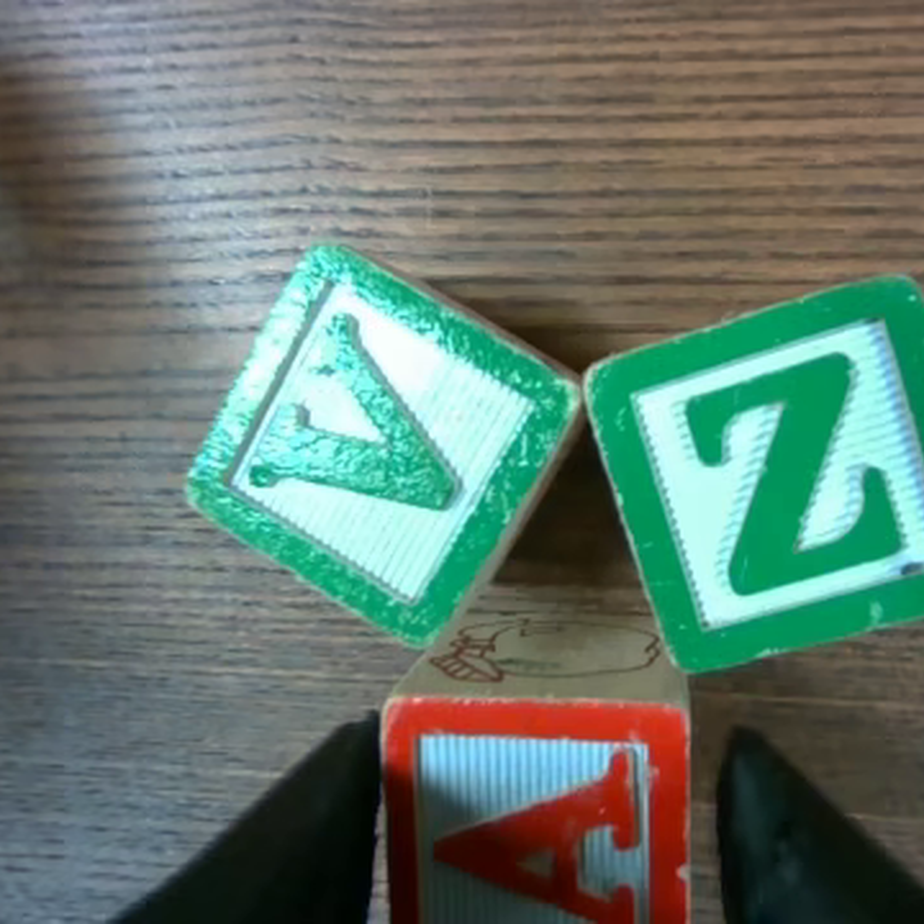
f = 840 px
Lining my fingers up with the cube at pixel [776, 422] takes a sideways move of 2 cm to the right.
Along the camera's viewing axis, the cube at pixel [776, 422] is 7 cm out.
